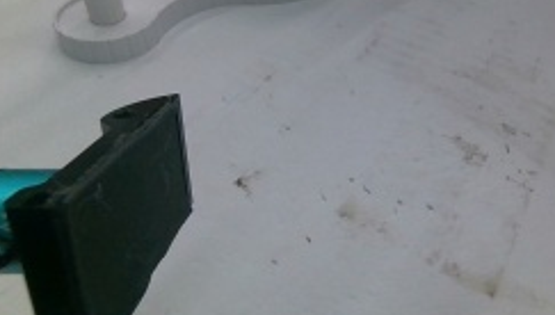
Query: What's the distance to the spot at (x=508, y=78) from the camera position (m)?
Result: 0.284 metres
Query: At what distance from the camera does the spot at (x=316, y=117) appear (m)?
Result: 0.265 metres
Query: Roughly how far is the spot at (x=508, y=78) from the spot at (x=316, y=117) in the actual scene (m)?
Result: 0.124 metres
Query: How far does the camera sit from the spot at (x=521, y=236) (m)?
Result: 0.213 metres
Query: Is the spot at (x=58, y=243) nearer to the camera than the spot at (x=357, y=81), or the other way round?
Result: The spot at (x=58, y=243)
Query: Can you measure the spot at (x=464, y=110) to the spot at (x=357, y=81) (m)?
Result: 0.064 metres
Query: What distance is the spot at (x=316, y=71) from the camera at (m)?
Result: 0.290 metres
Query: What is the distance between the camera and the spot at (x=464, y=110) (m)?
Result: 0.266 metres
